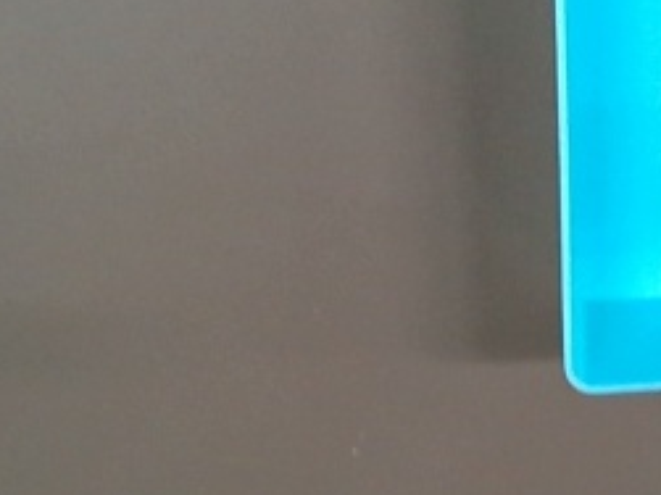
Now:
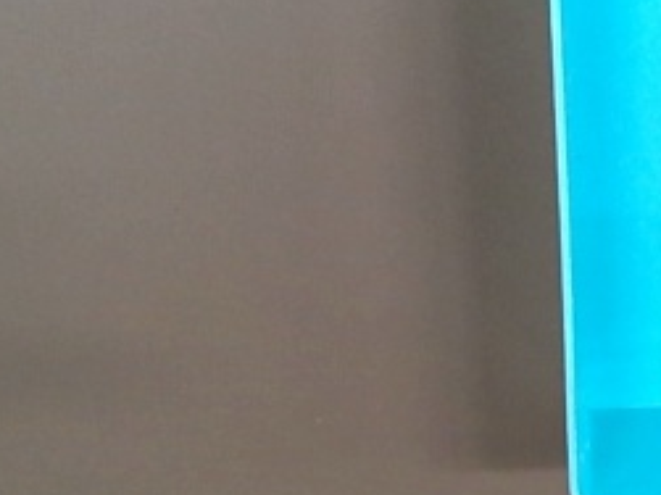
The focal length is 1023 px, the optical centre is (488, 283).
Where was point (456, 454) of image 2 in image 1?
[453, 345]
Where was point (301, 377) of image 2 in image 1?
[300, 268]
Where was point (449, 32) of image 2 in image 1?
out of view
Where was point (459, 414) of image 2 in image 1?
[456, 305]
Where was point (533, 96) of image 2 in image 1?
out of view
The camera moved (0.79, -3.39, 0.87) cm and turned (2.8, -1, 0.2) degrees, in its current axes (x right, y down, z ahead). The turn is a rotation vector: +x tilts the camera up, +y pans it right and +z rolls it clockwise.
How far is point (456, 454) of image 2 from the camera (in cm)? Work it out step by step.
Match in image 1: (453, 345)
Lens distortion: small
Without the rotation = (453, 345) rotated by (-2.8, 1, -0.2) degrees = (471, 395)
Shift in y = 395 − 454 = -59 px
Pixels from centre = 395 − 283 = 112 px
Depth = (focal length × move down − pixels from centre × move ahead) / shift = (1023 × (-3.39) − 112 × 0.87) / (-59) = (-3467.97 − 97.44) / (-59) = -3565.41 / (-59) = 60.4 cm
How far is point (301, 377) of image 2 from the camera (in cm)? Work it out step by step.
Match in image 1: (300, 268)
Lens distortion: small
Without the rotation = (300, 268) rotated by (-2.8, 1, -0.2) degrees = (318, 319)
Shift in y = 319 − 377 = -58 px
Pixels from centre = 319 − 283 = 36 px
Depth = (focal length × move down − pixels from centre × move ahead) / shift = (1023 × (-3.39) − 36 × 0.87) / (-58) = (-3467.97 − 31.32) / (-58) = -3499.29 / (-58) = 60.3 cm
